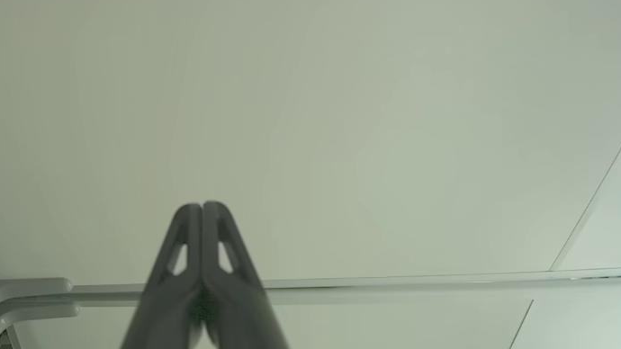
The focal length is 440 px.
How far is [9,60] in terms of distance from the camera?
58.2 cm

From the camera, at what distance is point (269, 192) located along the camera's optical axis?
803 millimetres

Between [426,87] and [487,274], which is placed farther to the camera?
[487,274]

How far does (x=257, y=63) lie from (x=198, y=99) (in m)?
0.11

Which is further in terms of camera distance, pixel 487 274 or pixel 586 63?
pixel 487 274

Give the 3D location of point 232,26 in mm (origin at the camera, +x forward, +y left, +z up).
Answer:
(631, 111, 214)

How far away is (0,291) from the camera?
806 millimetres

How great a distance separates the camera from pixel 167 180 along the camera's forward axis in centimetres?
75.1

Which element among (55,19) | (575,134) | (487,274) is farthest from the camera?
(487,274)

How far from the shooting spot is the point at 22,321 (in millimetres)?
895

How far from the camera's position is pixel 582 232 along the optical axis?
98.4 centimetres

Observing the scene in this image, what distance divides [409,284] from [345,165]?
33.4 centimetres

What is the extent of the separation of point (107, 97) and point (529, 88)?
0.67 m

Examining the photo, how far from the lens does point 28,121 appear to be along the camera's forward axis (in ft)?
2.09

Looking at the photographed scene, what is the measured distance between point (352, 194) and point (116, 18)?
49.8 cm

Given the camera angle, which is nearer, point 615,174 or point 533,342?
point 615,174

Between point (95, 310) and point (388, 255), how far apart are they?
2.106ft

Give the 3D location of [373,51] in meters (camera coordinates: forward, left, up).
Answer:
(0.696, -0.091, 0.183)

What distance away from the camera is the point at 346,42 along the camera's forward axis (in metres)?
0.68

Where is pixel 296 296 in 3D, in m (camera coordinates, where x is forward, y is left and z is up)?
(0.949, 0.030, -0.259)

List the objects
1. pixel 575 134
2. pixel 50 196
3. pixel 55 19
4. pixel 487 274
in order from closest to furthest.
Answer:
pixel 55 19 → pixel 50 196 → pixel 575 134 → pixel 487 274

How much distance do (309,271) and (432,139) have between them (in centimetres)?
35.3

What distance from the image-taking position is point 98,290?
871 millimetres
